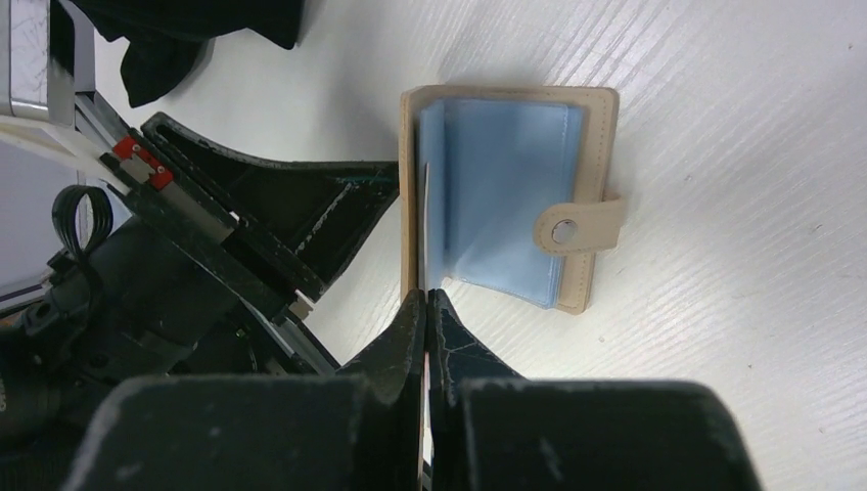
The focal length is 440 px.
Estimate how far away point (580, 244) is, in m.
0.175
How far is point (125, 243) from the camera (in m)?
0.173
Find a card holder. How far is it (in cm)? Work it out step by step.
Location: (510, 220)
Opposite edges: (511, 294), (513, 88)
Size in the image = sqrt((513 - 511)^2 + (294 - 88)^2) = 206 px
True size: about 8.8 cm
Depth = focal length * true size / size in the image = 440 * 8.8 / 206 = 18.8 cm
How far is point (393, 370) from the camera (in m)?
0.081
